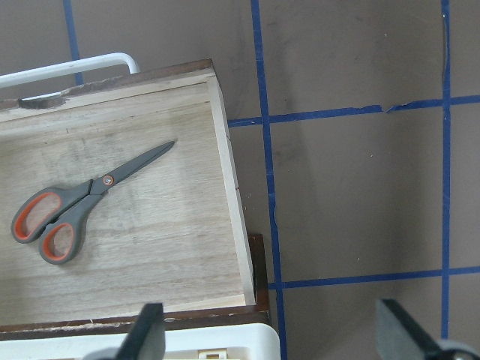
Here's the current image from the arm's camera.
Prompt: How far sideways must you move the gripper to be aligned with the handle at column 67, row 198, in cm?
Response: 20 cm to the left

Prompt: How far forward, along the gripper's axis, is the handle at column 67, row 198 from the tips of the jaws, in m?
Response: 0.21 m

